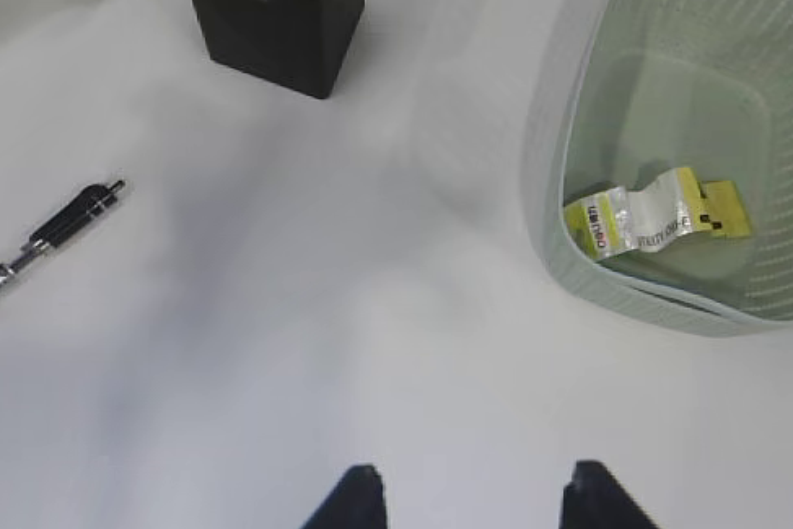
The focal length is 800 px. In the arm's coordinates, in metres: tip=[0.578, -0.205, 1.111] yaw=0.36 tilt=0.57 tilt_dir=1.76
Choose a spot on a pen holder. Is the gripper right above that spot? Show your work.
Pen holder: at (272, 17)
Where the gripper would land: (394, 445)
Offset right in the picture ~ -0.065 m
Offset up in the picture ~ 0.220 m
Picture right, in the arm's axes = (cos(yaw), sin(yaw)) = (cos(0.36), sin(0.36)) = (0.936, 0.352)
Picture up, in the arm's axes = (-sin(yaw), cos(yaw)) = (-0.352, 0.936)
Move = offset right * picture right + offset up * picture up = -0.065 * (0.936, 0.352) + 0.220 * (-0.352, 0.936) = (-0.138, 0.183) m
New position = tip + move = (0.578, -0.205) + (-0.138, 0.183) = (0.440, -0.022) m
Distance to move = sqrt((-0.138)**2 + 0.183**2) = 0.229 m
Lined up (within 0.02 m)? 0.229 >= 0.02, so no
